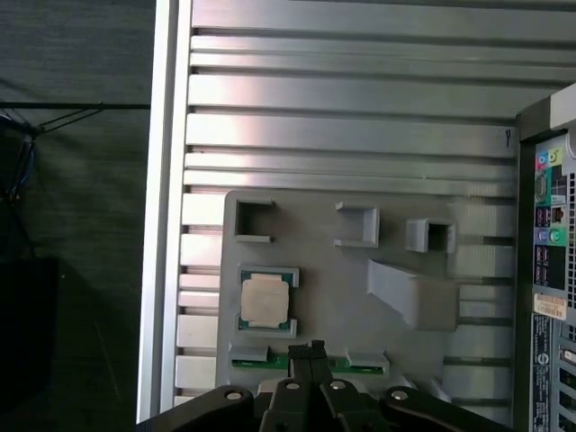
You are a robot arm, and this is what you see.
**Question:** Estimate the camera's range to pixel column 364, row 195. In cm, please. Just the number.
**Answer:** 35.1

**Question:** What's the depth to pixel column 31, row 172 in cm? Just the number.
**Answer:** 121.6

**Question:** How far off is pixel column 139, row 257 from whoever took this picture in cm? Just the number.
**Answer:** 119.7

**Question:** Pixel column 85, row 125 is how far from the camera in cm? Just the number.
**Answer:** 122.4

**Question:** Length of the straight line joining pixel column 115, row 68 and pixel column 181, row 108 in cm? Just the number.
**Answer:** 108.3

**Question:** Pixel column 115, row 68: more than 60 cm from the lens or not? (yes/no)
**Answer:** Yes

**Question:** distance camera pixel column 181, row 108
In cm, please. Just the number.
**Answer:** 35.5

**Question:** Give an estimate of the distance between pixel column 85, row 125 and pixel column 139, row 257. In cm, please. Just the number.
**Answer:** 49.7

